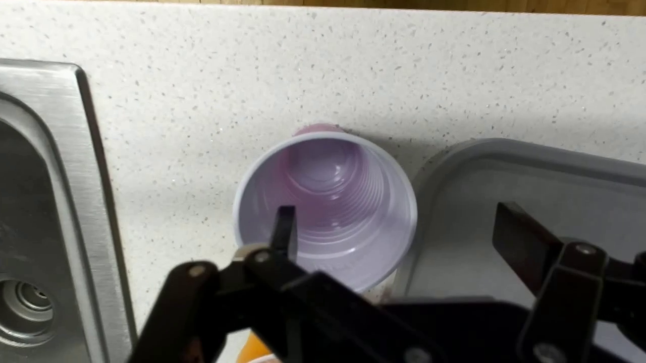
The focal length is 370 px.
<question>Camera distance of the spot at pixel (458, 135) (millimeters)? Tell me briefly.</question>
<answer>Maybe 293mm.</answer>
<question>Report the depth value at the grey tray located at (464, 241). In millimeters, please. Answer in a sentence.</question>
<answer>The depth is 321mm.</answer>
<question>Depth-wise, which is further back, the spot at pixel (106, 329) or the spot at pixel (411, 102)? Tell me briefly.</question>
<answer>the spot at pixel (106, 329)</answer>
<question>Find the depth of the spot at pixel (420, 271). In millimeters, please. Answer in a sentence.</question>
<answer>It's about 330mm away.</answer>
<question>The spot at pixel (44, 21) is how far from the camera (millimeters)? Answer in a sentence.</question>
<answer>I'd say 260mm.</answer>
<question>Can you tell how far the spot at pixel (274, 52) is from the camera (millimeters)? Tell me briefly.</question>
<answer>Roughly 270mm.</answer>
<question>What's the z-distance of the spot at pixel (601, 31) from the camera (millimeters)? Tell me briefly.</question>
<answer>Somewhere near 271mm.</answer>
